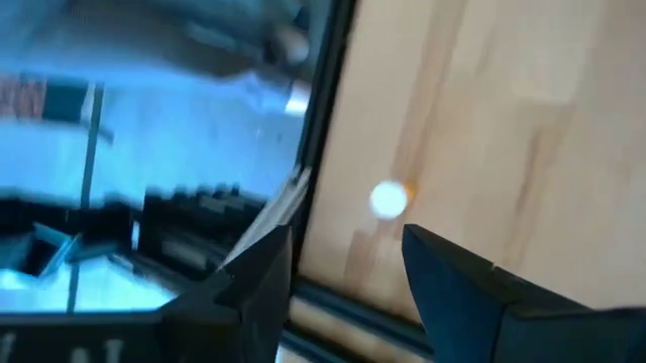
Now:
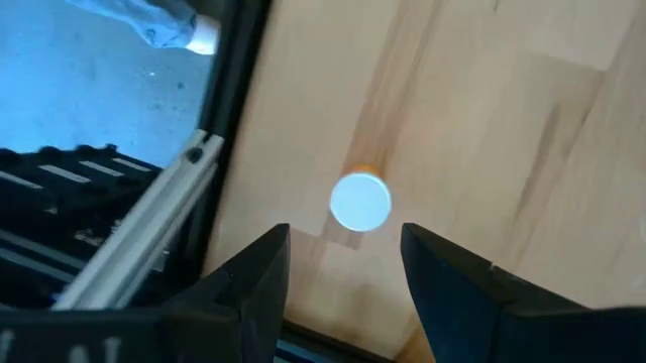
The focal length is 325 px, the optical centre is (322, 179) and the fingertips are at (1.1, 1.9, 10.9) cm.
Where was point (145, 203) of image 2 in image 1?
[261, 217]
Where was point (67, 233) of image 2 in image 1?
[227, 237]
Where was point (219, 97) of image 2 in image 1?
[309, 140]
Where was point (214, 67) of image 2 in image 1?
[306, 116]
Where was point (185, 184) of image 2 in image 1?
[286, 202]
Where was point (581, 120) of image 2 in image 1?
[556, 141]
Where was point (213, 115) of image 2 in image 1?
[306, 151]
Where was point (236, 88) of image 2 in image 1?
[320, 129]
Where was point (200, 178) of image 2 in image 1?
[296, 197]
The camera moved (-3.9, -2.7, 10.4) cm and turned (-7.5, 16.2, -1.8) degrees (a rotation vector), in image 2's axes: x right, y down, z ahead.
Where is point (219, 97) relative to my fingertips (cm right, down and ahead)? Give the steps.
Match in image 1: (309, 140)
Lens distortion: small
Without the rotation = (309, 140) rotated by (7.5, -16.2, 1.8) degrees = (214, 90)
Shift in y = 90 − 97 = -7 px, too small to triangulate
Depth ≈ 20.7 cm
Right of the camera = (x − centre x) × depth ÷ focal length = (219 − 322) × 20.7 ÷ 325 = -6.6 cm
Down from the camera = (y − centre y) × depth ÷ focal length = (97 − 179) × 20.7 ÷ 325 = -5.2 cm
From the fingertips = (right, down, depth) − fingertips = (-6.6, -5.2, 20.7) − (1.1, 1.9, 10.9) = (-7.7, -7.1, 9.8) cm
Between the fingers? no
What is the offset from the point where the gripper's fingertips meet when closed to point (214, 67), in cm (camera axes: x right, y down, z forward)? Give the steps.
Match in image 1: (306, 116)
Lens distortion: small
Without the rotation = (306, 116) rotated by (7.5, -16.2, 1.8) degrees = (210, 63)
Shift in x = 210 − 214 = -4 px, too small to triangulate
Depth ≈ 20.4 cm
Right of the camera = (x − centre x) × depth ÷ focal length = (214 − 322) × 20.4 ÷ 325 = -6.8 cm
Down from the camera = (y − centre y) × depth ÷ focal length = (67 − 179) × 20.4 ÷ 325 = -7.0 cm
From the fingertips = (right, down, depth) − fingertips = (-6.8, -7.0, 20.4) − (1.1, 1.9, 10.9) = (-7.9, -8.9, 9.5) cm
Between the fingers? no
